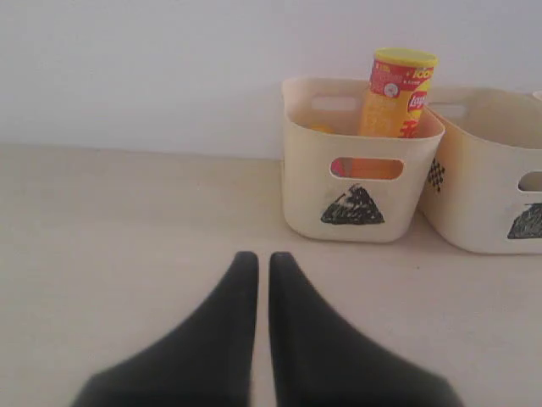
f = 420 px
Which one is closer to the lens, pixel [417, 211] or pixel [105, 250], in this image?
pixel [105, 250]
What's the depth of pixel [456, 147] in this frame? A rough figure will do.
18 inches
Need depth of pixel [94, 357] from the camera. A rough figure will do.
14 inches
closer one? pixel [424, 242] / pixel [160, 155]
pixel [424, 242]
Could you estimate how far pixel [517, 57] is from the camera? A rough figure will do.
24 inches
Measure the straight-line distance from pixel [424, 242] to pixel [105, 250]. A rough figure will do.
15 inches
